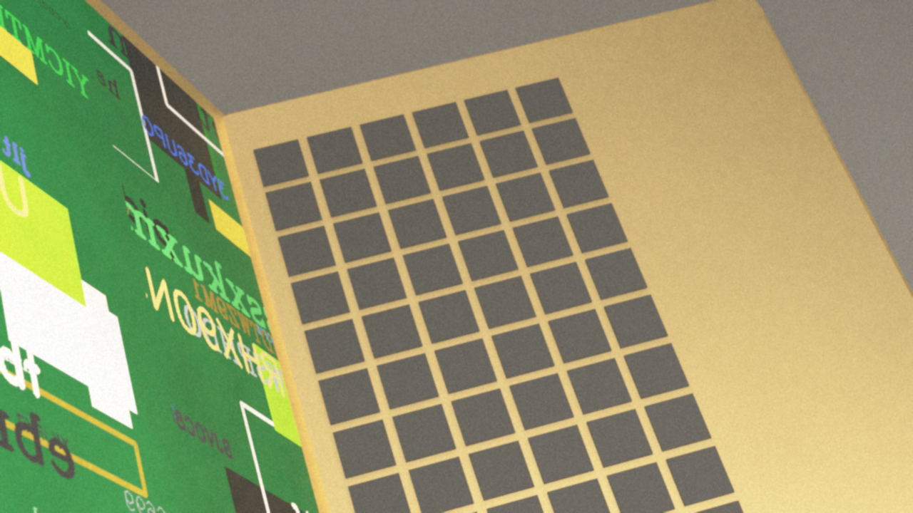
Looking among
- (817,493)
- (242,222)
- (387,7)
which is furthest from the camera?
(387,7)

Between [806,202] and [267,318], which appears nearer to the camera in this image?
[267,318]

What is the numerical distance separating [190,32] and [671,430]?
0.241m

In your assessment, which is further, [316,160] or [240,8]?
[240,8]

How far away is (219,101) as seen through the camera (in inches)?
23.10

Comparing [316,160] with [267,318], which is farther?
[316,160]

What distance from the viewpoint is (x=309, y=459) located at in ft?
1.606

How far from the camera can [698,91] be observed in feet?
1.874

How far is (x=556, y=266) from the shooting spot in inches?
20.92

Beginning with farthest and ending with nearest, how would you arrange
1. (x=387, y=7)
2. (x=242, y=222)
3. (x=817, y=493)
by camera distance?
(x=387, y=7)
(x=242, y=222)
(x=817, y=493)

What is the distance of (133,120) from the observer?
0.484 metres

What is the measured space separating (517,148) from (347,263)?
73 mm

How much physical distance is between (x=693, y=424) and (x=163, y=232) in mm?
171

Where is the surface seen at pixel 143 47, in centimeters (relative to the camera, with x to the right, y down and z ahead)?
(-10.2, -6.8, 52.5)

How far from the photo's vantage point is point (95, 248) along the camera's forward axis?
417mm

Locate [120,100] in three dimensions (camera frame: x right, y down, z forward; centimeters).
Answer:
(-10.0, -4.6, 48.2)

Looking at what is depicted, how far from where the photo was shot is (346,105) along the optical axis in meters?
0.570

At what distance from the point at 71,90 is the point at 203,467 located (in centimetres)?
11.5

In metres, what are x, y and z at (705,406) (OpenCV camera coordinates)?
(0.077, 0.047, 0.502)

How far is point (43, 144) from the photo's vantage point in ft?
1.367

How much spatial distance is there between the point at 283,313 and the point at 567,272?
3.68 inches

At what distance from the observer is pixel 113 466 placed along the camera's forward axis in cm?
37.0

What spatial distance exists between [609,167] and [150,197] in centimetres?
16.5
